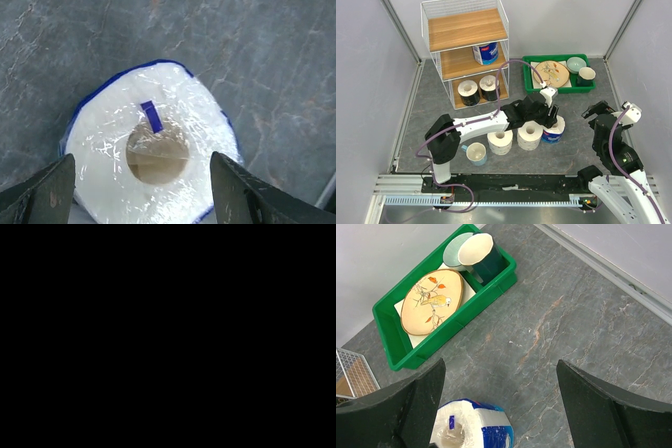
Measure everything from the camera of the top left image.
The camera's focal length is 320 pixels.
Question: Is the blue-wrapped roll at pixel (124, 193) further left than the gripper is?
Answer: Yep.

